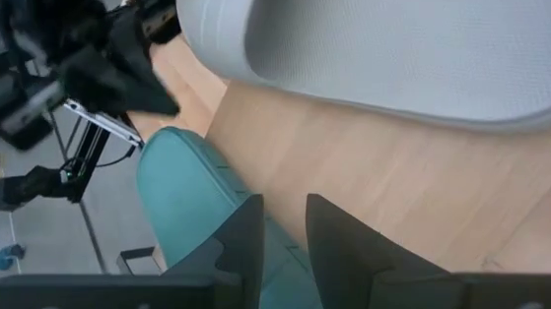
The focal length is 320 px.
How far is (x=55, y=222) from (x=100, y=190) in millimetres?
923

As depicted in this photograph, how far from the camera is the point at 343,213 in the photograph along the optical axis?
0.296ft

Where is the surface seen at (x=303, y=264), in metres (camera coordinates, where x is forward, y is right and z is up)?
(0.164, 0.014, -0.056)

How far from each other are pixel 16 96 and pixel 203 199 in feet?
0.49

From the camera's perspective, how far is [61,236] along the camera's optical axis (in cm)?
279.0

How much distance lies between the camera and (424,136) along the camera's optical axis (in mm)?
160

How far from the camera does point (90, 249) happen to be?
2.42 meters

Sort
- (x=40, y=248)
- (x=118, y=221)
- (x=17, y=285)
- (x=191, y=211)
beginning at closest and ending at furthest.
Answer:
(x=17, y=285)
(x=191, y=211)
(x=118, y=221)
(x=40, y=248)

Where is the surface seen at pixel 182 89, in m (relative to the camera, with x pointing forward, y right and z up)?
(0.521, -0.154, 0.109)

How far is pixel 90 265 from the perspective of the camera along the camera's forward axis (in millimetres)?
2401

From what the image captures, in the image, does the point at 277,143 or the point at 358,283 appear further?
the point at 277,143

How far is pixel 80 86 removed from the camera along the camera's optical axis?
22.4 centimetres

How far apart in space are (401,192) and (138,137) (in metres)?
0.54

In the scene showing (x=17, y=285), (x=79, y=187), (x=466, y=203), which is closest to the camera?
(x=17, y=285)

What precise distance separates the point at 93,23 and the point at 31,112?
0.266 ft

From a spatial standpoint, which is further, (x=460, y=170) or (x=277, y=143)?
(x=277, y=143)

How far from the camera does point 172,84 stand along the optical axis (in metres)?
0.54

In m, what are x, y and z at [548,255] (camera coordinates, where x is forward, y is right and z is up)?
(0.240, 0.197, -0.073)

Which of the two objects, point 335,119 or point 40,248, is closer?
point 335,119

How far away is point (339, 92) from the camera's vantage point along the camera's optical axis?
7.11 inches

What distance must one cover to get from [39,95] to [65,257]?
314.8 cm

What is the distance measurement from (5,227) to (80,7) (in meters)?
5.18

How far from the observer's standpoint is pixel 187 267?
0.06 metres
